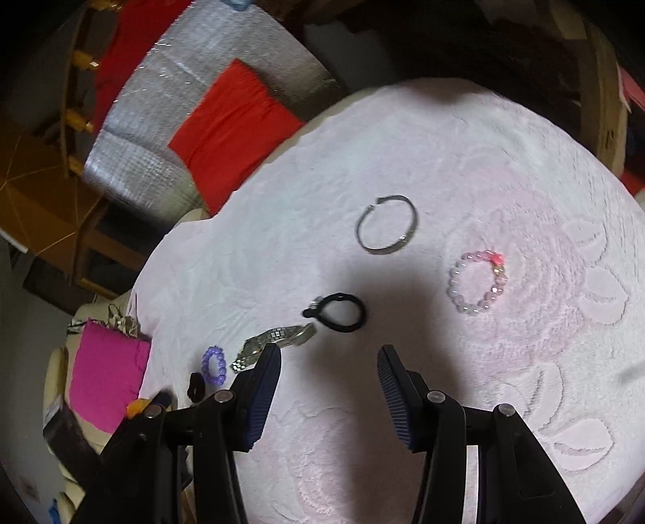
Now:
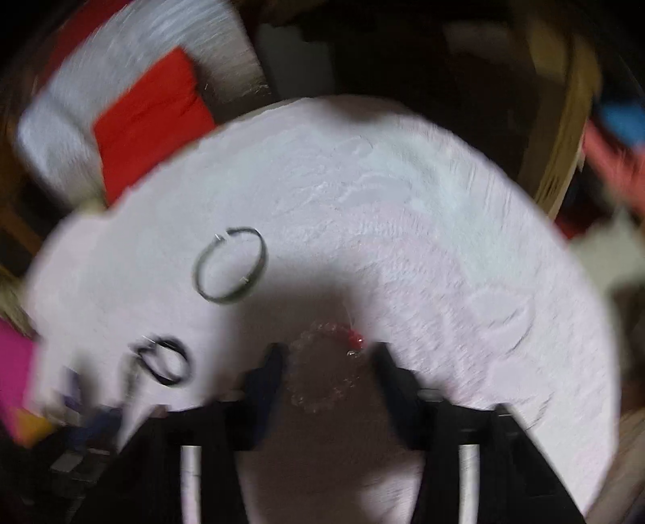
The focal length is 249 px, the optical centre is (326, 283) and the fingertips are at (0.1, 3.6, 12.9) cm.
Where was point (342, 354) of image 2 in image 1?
[491, 269]
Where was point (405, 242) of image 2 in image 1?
[514, 193]
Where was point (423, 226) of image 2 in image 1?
[523, 180]
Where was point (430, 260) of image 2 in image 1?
[534, 203]
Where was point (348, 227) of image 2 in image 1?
[473, 186]
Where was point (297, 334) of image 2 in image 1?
[455, 263]
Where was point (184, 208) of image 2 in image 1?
[317, 191]
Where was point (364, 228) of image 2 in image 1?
[484, 186]
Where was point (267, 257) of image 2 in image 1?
[418, 214]
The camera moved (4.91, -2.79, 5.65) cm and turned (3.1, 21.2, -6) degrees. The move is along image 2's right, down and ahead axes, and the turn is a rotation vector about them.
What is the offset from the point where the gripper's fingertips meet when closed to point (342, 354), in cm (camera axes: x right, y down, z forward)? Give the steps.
Match in image 1: (491, 269)
Lens distortion: large, but it mostly cancels out here
With the camera's turn undone = (491, 269) rotated by (-3.1, -21.2, 6) degrees = (380, 294)
Shift in y = 294 - 354 = -60 px
Pixels from centre = 294 - 283 = 11 px
Depth = (focal length * move down - pixels from centre * move ahead) / shift = (249 * (-2.79) - 11 * 5.65) / (-60) = (-694.71 - 62.15) / (-60) = -756.86 / (-60) = 12.6 cm
Right of the camera = (x - centre x) * depth / focal length = (342 - 326) * 12.6 / 249 = 0.8 cm
Down from the camera = (y - centre y) * depth / focal length = (354 - 283) * 12.6 / 249 = 3.6 cm
From the fingertips = (right, down, depth) - fingertips = (0.8, 3.6, 12.6) - (0.1, 3.6, 12.9) = (0.7, 0.0, -0.3) cm
Between the fingers? yes
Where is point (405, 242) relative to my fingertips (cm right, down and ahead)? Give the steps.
Match in image 1: (514, 193)
Lens distortion: too large to triangulate
Depth by eye ~ 15.0 cm
Right of the camera ~ 5.0 cm
Down from the camera ~ -2.6 cm
From the fingertips = (right, down, depth) - fingertips = (5.0, -2.6, 15.0) - (0.1, 3.6, 12.9) = (4.9, -6.2, 2.1) cm
Between the fingers? no
